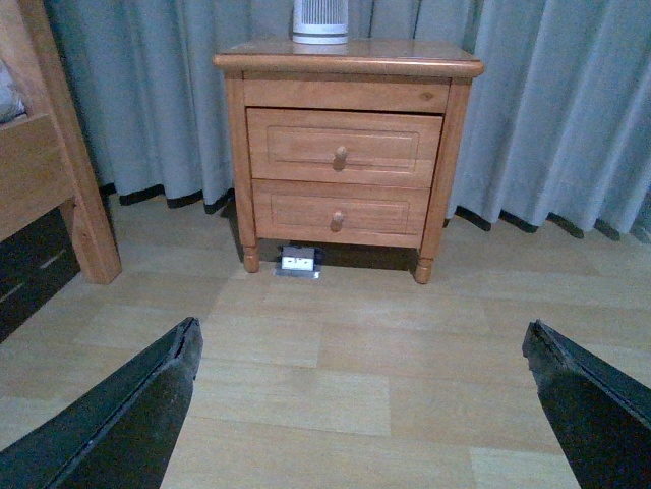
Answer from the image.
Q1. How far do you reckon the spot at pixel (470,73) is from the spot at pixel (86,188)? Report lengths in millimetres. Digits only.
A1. 772

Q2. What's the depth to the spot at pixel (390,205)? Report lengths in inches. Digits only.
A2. 33.5

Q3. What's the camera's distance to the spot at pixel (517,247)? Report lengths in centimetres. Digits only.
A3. 111.6

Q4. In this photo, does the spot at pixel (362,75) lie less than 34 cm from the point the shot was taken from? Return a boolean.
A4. False

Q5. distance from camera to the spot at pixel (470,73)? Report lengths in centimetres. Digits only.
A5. 67.9

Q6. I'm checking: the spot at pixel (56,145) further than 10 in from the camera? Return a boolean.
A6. True

